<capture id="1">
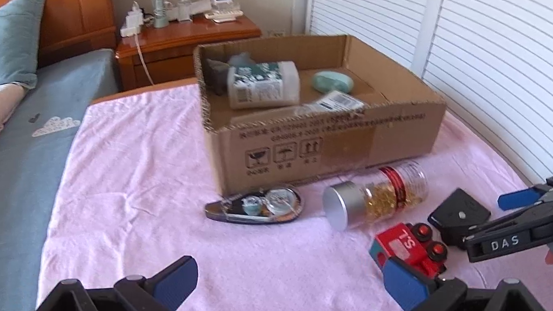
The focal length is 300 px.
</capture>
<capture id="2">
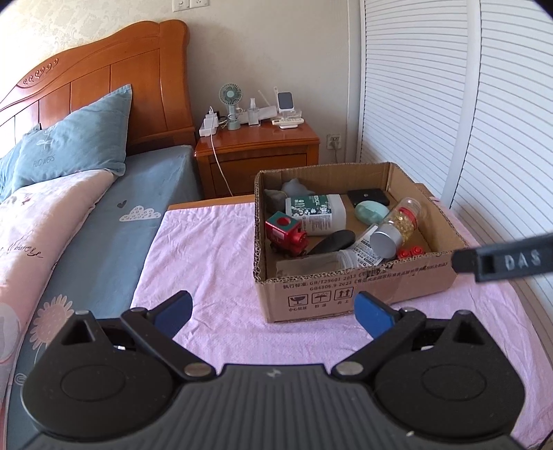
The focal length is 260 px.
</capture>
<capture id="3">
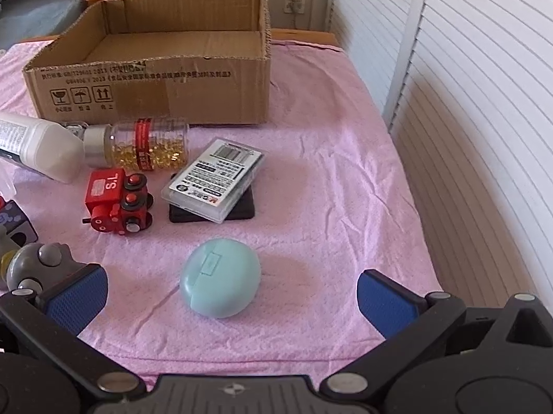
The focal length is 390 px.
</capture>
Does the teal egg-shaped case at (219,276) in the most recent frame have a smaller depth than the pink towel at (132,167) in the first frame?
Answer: Yes
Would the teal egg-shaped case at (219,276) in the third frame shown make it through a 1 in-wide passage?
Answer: No
